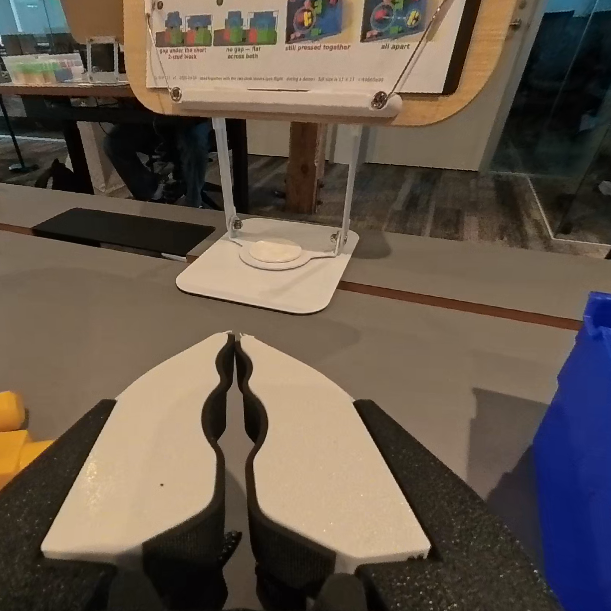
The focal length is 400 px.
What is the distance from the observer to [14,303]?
1.237 feet

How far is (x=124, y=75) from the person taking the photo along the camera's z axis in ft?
5.936

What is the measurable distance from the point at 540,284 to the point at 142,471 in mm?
493

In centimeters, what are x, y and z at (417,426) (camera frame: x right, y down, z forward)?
(7.4, 8.6, 28.4)

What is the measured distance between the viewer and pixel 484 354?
36.3 centimetres

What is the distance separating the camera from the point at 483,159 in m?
3.621

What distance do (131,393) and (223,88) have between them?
0.387m

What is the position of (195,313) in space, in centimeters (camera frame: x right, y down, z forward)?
(-11.0, 1.1, 38.5)

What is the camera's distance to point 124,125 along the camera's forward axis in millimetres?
2097

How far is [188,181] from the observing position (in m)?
2.284

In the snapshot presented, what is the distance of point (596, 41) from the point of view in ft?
10.613

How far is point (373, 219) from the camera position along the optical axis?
2.692m

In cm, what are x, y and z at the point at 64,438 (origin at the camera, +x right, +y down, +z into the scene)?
(-5.0, 2.8, 7.3)

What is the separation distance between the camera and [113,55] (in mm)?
1766
